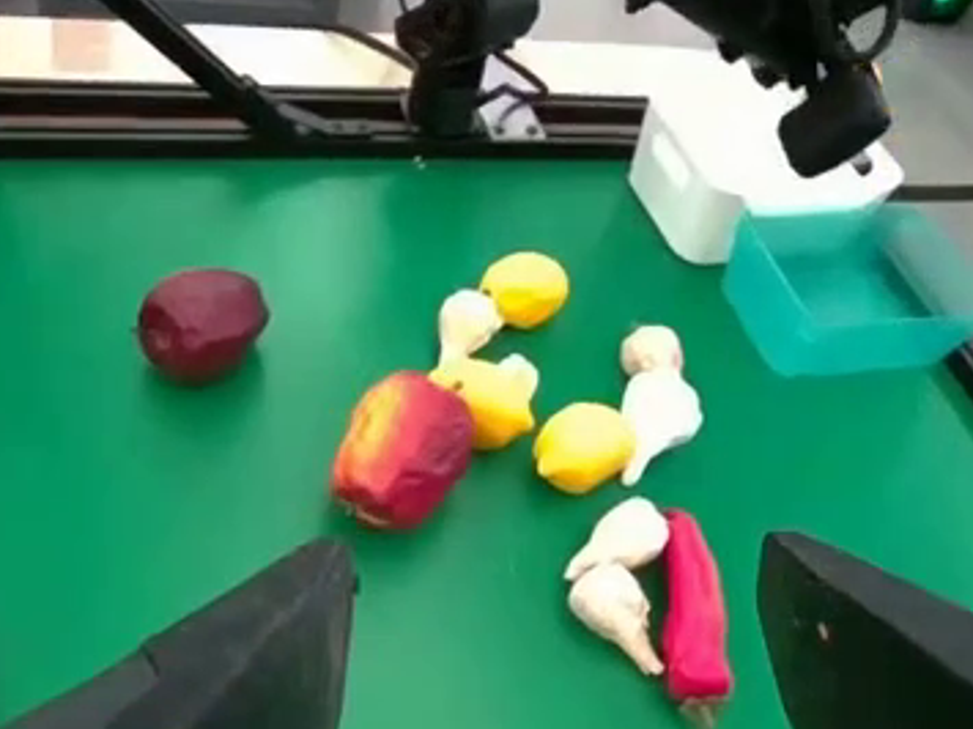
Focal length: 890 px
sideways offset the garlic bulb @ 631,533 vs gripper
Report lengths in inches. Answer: right: 3.1
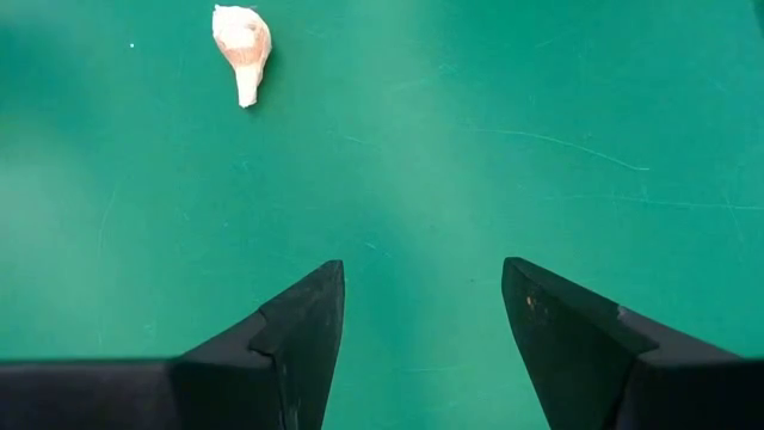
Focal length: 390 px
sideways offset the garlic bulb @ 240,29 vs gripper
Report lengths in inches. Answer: left: 4.3
